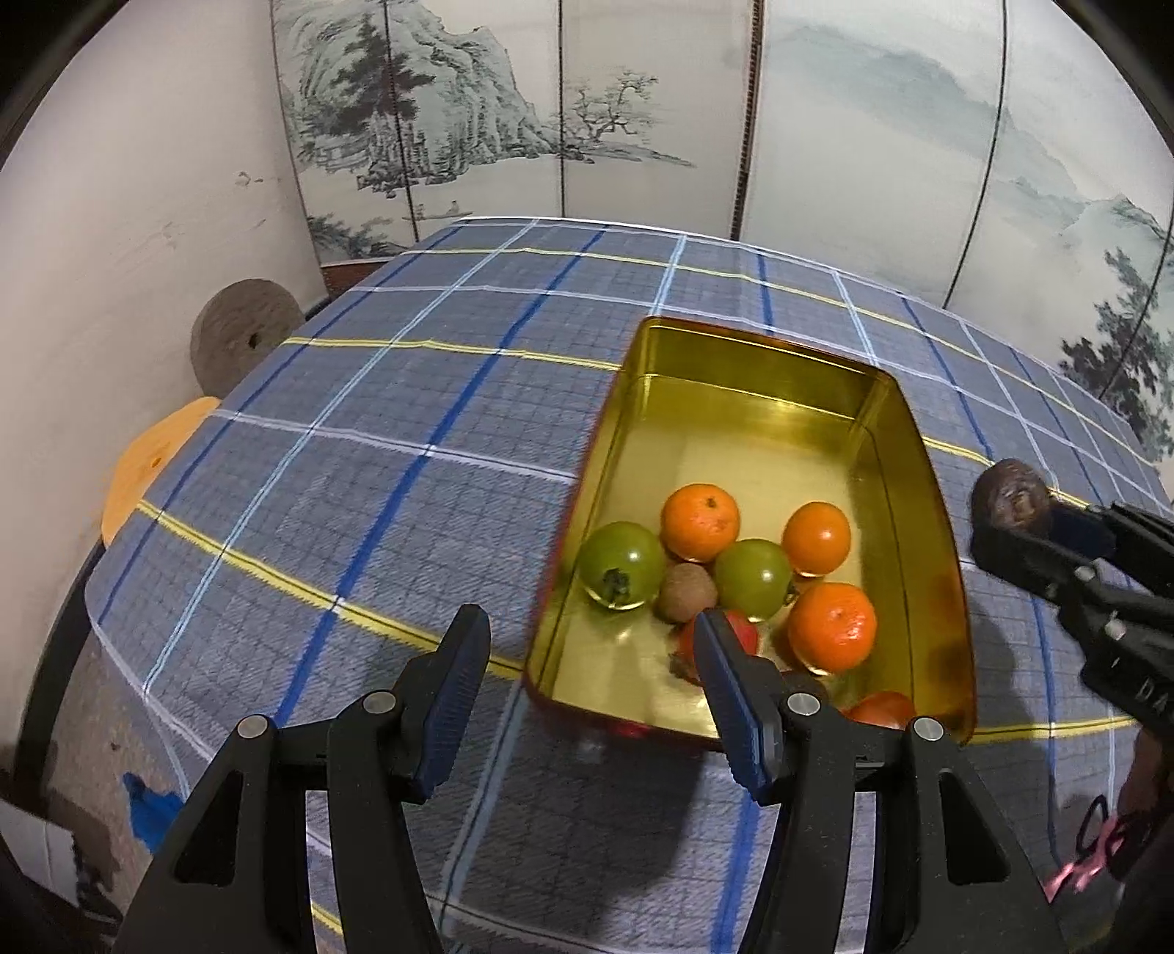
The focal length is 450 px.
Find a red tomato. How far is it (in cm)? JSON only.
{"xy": [890, 710], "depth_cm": 13.3}
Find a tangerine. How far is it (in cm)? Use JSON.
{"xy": [698, 514], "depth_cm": 19.5}
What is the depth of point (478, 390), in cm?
29.7
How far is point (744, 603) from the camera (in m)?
0.173
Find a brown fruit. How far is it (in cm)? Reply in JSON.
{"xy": [687, 588], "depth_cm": 17.9}
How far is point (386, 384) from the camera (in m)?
0.305
